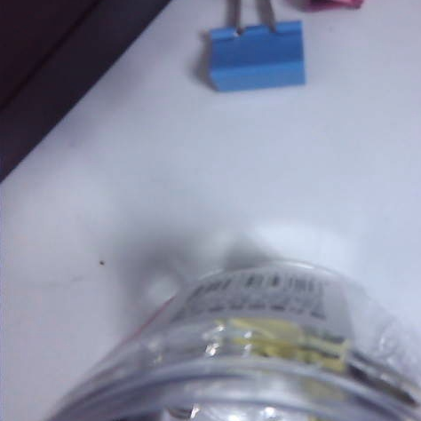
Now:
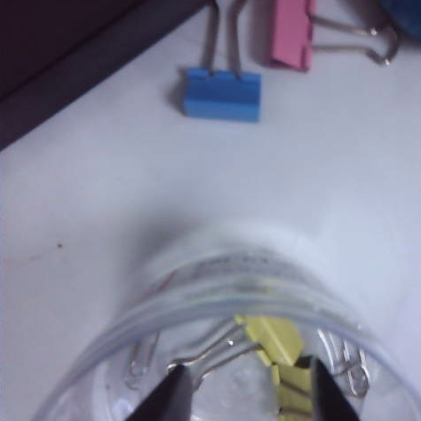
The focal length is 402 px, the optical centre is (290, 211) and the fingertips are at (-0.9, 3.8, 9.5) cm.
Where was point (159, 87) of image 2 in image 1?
[180, 60]
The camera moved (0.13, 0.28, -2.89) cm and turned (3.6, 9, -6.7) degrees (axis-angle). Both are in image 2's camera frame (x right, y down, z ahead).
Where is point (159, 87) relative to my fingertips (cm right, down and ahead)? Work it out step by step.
Match in image 1: (180, 60)
Lens distortion: small
Corrected for the turn = (180, 60) rotated by (-3.6, -9, 6.7) degrees = (130, 65)
Shift in x = 130 - 159 = -29 px
Pixels from centre = 130 - 290 = -160 px
Depth = (focal length * move right - pixels from centre * move ahead) / shift = (402 * 0.13 - (-160) * (-2.89)) / (-29) = (52.26 - 462.4) / (-29) = -410.14 / (-29) = 14.1 cm
Right of the camera = (x - centre x) * depth / focal length = (159 - 290) * 14.1 / 402 = -4.6 cm
Down from the camera = (y - centre y) * depth / focal length = (87 - 211) * 14.1 / 402 = -4.3 cm
Offset = (right, down, depth) - fingertips = (-4.6, -4.3, 14.1) - (-0.9, 3.8, 9.5) = (-3.7, -8.1, 4.6) cm
Between the fingers? no
